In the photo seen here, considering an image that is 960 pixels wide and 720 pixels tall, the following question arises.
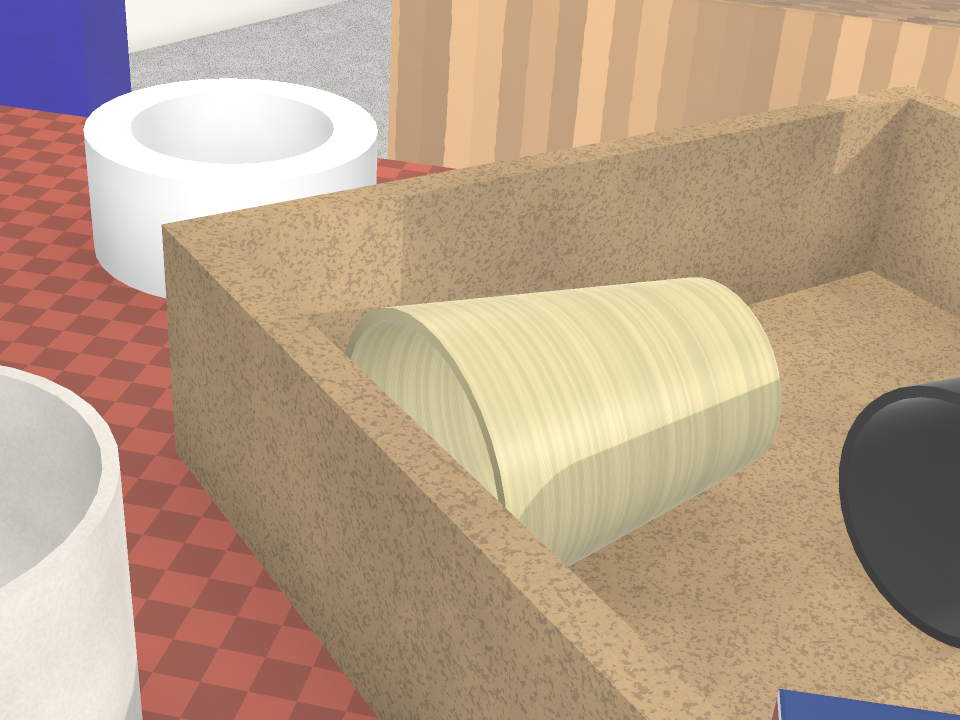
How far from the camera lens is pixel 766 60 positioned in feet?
5.539

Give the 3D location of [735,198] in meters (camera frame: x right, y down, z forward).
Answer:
(0.090, -0.057, 0.469)

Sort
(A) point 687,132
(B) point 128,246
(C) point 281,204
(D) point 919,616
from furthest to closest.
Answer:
(B) point 128,246 → (A) point 687,132 → (C) point 281,204 → (D) point 919,616

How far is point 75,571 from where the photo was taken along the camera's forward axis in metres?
0.215

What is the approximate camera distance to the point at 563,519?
1.013ft

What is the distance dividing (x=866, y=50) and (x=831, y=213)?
4.100 feet

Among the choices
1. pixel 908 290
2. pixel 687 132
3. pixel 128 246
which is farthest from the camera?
pixel 908 290

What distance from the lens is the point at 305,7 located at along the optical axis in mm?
3943

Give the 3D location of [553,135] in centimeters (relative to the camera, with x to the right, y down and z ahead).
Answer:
(9.9, -30.3, 179.6)

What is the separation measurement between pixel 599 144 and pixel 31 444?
0.760ft

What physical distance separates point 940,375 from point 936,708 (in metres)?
0.169

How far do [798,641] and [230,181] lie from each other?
24.5 centimetres

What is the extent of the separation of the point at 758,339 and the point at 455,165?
5.000 ft

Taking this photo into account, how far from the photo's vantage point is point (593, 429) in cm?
31.1

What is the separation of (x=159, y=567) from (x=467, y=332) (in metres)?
0.113

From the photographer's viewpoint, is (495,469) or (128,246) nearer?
(495,469)

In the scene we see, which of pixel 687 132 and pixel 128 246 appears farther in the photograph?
pixel 128 246

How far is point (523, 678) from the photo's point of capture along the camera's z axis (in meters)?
0.247

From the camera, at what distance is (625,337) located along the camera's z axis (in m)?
0.328

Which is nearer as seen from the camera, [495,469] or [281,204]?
[495,469]

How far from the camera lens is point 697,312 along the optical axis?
13.60 inches

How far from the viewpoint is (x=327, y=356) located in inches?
12.09

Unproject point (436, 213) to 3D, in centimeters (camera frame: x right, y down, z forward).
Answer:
(-1.3, -4.4, 39.8)
